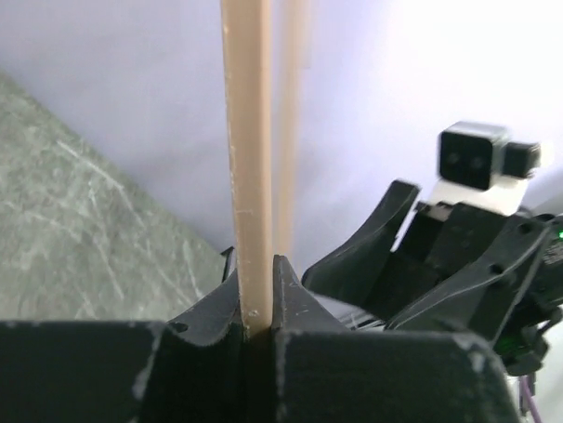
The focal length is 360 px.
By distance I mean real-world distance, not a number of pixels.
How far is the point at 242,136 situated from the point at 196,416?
0.044 meters

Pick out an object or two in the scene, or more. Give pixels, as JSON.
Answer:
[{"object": "hanger", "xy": [245, 132]}]

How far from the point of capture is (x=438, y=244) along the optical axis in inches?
9.91

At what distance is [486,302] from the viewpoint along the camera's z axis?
21.2 centimetres

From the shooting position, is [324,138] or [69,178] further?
[324,138]

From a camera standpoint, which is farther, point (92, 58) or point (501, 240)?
point (92, 58)

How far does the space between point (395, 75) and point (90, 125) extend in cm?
44.2

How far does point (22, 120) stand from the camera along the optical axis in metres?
0.451

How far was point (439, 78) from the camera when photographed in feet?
1.680

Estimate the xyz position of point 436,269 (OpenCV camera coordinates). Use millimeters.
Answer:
(106, 39, 247)

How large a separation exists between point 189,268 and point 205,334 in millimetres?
504

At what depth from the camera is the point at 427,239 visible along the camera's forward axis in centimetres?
27.0

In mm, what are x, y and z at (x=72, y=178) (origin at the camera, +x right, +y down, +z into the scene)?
(-269, -43, 464)

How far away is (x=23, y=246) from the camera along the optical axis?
36.6 cm

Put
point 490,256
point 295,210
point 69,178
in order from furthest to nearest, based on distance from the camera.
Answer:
point 295,210
point 69,178
point 490,256

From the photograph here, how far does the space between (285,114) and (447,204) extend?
320 millimetres

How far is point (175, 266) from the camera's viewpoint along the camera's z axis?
0.530 m

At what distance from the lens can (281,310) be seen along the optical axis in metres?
0.086
